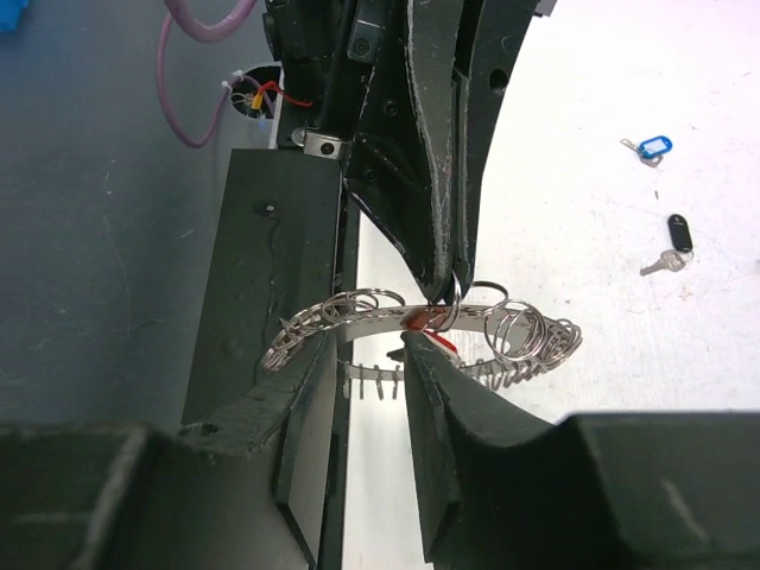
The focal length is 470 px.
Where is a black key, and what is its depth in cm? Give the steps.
Pixel: (677, 222)
Edge pixels: (675, 213), (684, 252)
Size in pixels = sqrt((684 - 675)^2 + (252 - 213)^2) = 40 px
Real size ≈ 4.6 cm
Depth = focal length * real size / size in pixels = 470 * 4.6 / 40 = 54.0 cm
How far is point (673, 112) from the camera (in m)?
0.590
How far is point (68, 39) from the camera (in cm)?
64.7
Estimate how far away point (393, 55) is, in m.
0.173
